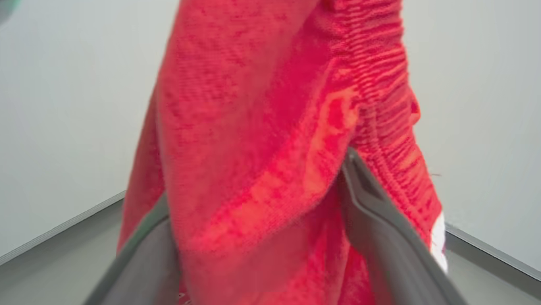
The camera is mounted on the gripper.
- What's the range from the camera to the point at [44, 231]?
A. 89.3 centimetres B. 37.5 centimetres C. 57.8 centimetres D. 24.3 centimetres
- C.
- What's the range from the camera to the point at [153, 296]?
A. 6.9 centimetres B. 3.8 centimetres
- A.
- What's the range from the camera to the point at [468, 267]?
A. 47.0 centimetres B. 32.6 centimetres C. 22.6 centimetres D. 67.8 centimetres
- D.
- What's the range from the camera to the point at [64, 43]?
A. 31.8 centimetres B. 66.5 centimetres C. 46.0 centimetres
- C.
